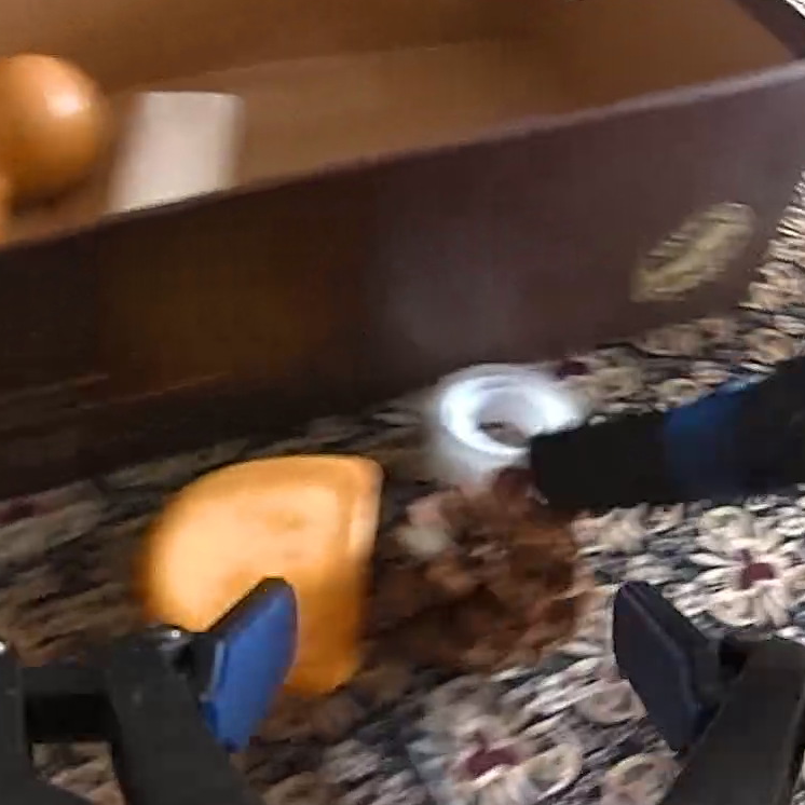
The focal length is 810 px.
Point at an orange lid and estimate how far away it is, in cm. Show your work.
Pixel: (267, 546)
Opposite edges: (138, 551), (371, 581)
Size in the image = sqrt((371 - 138)^2 + (581 - 551)^2) = 235 px
Actual size: about 5.9 cm
Depth = focal length * actual size / size in the image = 810 * 5.9 / 235 = 20.3 cm
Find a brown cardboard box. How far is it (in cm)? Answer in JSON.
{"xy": [267, 321], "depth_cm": 18.6}
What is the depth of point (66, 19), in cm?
27.3
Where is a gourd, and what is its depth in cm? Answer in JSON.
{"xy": [29, 125], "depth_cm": 24.6}
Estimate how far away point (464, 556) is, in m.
0.178
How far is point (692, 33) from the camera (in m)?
0.265
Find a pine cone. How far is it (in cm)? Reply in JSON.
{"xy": [482, 558], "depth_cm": 17.7}
